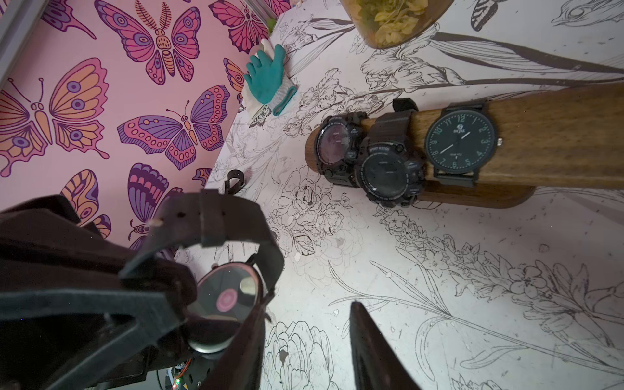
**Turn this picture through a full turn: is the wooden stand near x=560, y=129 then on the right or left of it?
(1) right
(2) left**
1

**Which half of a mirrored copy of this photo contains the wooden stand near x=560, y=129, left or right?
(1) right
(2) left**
2

